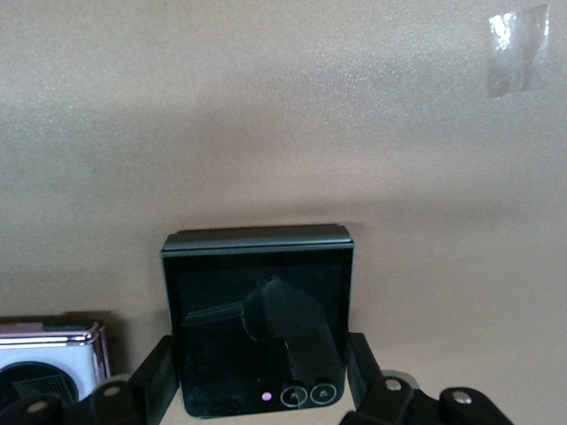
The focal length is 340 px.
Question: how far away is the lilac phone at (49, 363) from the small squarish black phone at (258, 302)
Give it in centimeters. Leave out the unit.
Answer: 8.4

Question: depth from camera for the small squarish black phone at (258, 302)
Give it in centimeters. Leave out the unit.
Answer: 13.4

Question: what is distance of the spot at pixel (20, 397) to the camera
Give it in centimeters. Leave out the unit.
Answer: 13.4

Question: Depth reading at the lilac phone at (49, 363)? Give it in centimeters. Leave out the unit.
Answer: 13.1

